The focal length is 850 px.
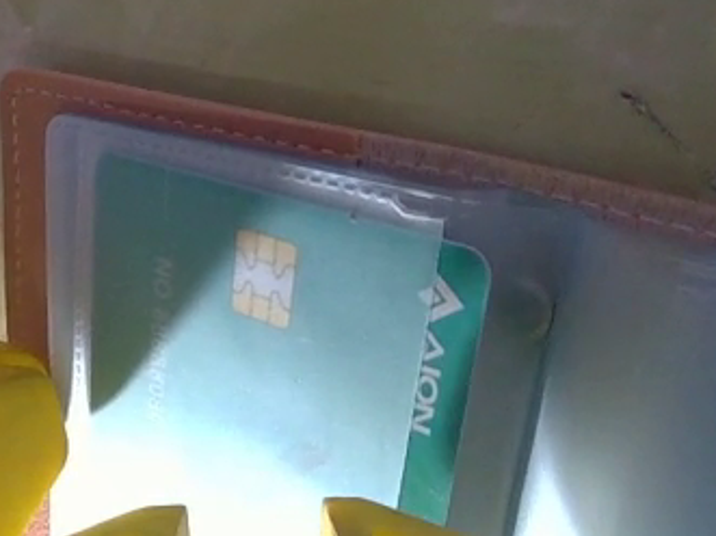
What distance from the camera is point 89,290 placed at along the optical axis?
0.390 ft

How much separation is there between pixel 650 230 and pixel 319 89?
41 millimetres

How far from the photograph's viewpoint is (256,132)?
10.6 cm

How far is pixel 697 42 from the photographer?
0.278ft

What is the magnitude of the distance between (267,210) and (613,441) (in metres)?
0.046

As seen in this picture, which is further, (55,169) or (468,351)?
(55,169)

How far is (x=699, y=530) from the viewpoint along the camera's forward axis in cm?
9.4

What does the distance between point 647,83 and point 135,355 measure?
7.4 centimetres

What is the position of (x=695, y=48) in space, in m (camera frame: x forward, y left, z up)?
(0.085, -0.032, 0.021)

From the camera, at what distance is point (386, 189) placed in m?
0.094

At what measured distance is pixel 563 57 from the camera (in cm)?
9.0

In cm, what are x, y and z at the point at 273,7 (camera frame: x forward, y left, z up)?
(10.2, 1.0, 3.2)

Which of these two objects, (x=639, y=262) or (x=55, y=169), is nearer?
(x=639, y=262)

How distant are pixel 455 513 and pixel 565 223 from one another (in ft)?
0.119

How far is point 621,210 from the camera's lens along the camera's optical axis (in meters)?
0.092

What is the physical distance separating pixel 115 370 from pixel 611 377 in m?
0.067

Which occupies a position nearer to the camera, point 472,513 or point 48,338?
point 472,513

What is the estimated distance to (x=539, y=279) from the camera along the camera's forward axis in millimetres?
94

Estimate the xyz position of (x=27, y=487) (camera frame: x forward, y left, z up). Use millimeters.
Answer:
(112, 45, -30)

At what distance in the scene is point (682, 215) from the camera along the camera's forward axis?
90 millimetres
